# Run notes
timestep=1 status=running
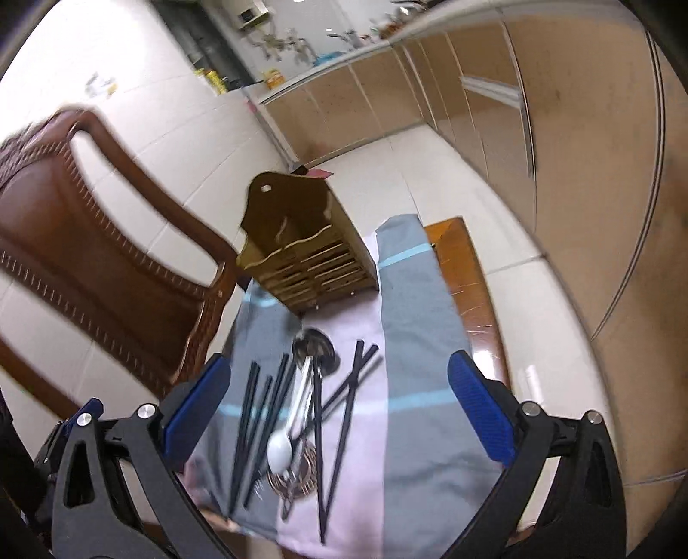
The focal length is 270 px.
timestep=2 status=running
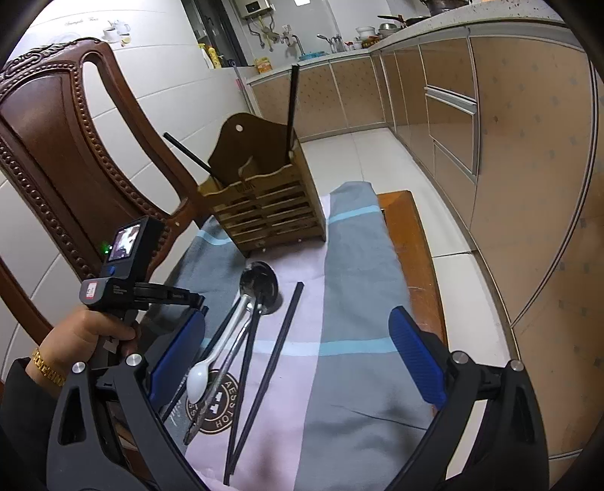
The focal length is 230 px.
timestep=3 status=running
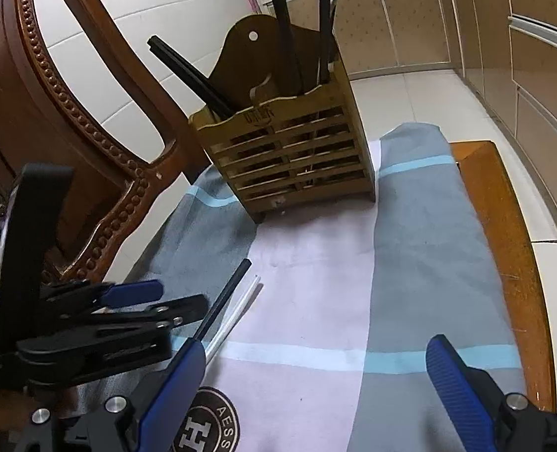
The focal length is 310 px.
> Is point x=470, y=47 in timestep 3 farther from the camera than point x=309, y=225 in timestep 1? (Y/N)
Y.
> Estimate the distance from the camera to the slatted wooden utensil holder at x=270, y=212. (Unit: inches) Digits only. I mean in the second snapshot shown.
12
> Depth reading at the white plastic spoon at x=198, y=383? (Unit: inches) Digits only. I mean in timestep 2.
8
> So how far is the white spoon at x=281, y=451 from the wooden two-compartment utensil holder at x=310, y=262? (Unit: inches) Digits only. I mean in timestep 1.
9
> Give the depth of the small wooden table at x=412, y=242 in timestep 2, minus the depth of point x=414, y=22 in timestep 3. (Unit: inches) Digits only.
-50
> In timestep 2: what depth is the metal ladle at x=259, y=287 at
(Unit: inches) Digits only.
11
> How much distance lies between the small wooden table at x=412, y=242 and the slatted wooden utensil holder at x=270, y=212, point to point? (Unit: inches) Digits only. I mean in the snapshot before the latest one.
8
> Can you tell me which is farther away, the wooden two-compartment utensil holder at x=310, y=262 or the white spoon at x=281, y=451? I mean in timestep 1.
wooden two-compartment utensil holder
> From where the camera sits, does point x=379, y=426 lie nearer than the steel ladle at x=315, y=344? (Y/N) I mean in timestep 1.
Y.
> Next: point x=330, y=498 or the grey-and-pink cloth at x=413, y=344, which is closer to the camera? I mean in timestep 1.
point x=330, y=498
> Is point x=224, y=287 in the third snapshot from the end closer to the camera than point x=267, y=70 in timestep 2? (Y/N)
Y.
